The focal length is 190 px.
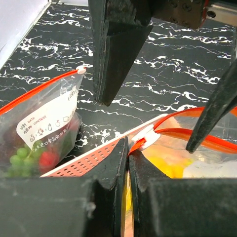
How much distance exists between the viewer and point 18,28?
2.376 feet

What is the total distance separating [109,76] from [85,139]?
1.239 feet

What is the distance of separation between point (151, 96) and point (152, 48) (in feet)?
0.600

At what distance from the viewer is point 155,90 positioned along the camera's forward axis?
1.707 ft

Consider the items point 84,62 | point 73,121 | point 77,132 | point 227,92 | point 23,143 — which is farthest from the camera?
point 84,62

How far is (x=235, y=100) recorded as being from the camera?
108 millimetres

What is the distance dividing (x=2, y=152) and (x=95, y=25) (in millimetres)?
303

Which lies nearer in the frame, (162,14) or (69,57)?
(162,14)

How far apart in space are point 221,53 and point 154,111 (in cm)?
27.9

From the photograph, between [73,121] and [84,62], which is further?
[84,62]

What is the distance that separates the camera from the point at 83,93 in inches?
21.84

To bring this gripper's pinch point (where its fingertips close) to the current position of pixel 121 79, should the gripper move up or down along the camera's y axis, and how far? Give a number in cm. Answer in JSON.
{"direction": "up", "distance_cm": 4.8}

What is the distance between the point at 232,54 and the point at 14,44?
2.369 feet

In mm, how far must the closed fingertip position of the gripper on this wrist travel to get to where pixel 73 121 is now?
276

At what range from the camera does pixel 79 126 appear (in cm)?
49.3

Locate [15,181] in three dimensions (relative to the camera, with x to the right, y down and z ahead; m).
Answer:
(-0.018, 0.011, 0.034)

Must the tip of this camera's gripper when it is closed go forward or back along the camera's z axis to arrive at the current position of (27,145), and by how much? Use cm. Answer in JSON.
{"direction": "forward", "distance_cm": 19.9}

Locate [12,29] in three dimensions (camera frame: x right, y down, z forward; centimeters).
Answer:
(-37.5, -31.6, 70.4)

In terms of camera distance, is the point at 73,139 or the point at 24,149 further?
the point at 73,139

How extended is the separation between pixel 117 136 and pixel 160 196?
0.446 meters

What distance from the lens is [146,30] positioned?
138 millimetres

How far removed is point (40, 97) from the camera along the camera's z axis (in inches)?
13.04

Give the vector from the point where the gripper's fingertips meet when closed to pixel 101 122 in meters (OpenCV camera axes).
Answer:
(-0.050, -0.010, 0.352)

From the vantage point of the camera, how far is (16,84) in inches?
24.24

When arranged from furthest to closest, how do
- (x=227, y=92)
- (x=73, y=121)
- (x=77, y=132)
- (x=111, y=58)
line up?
(x=77, y=132) > (x=73, y=121) > (x=111, y=58) > (x=227, y=92)

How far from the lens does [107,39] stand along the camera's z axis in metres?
0.108

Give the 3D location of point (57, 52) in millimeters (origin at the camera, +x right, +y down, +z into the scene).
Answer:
(-204, -220, 656)
